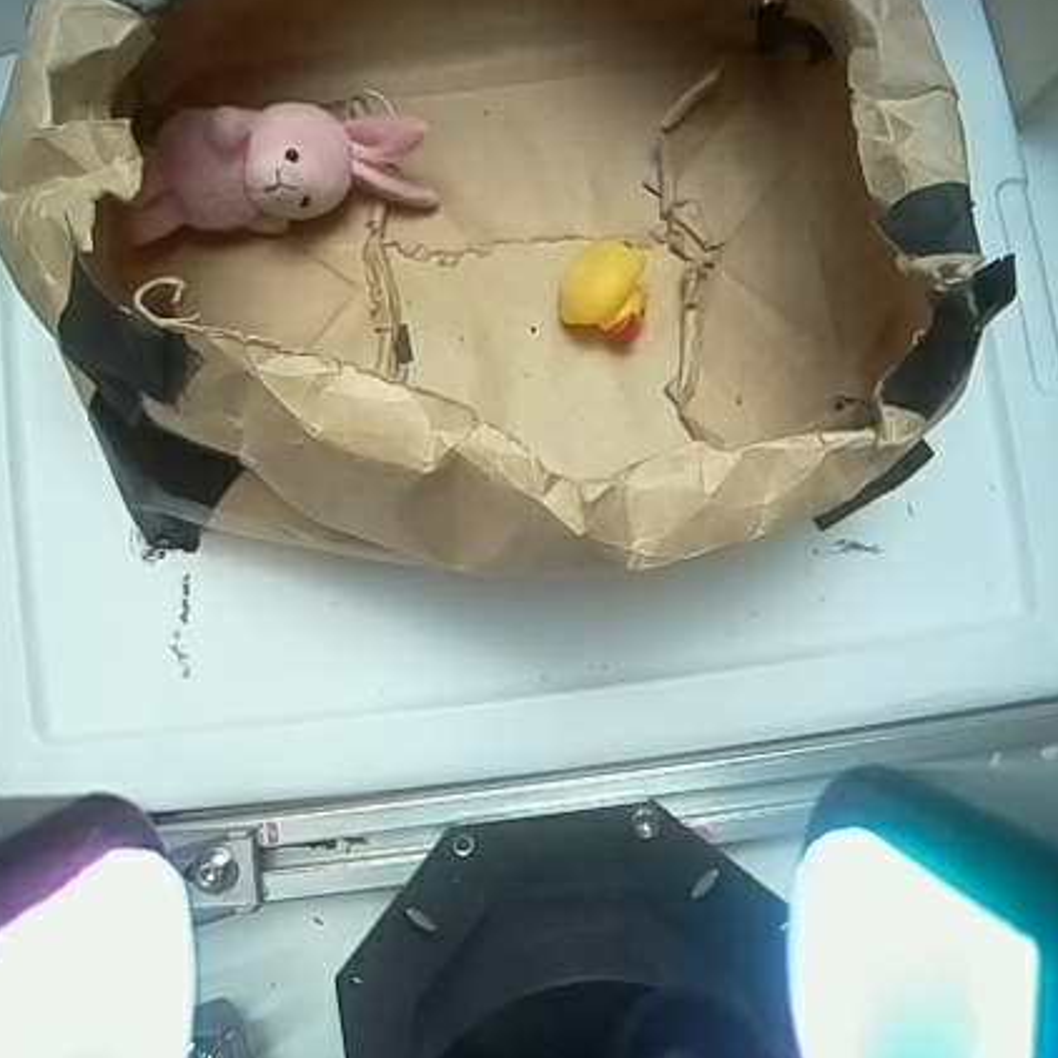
What's the duck's width?
Answer:
2.9 cm
If I'm looking through this camera, how far away is the duck?
Answer:
27.8 cm
